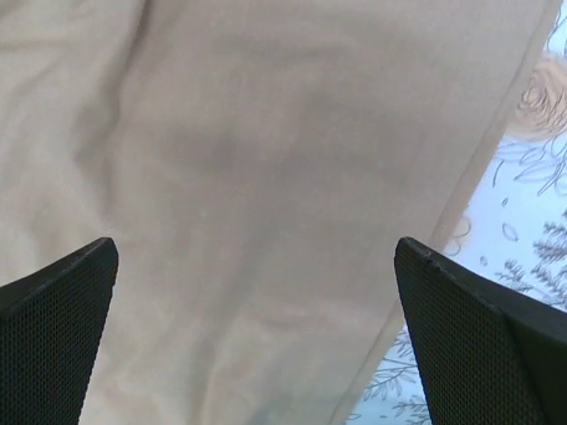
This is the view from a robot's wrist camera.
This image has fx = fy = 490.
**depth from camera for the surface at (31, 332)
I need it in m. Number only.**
0.093

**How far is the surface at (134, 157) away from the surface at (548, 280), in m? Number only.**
0.204

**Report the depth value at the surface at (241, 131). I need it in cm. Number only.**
22.6

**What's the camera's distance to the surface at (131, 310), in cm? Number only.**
25.7

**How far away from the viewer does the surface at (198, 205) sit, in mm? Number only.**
238

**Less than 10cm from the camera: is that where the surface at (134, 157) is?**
no

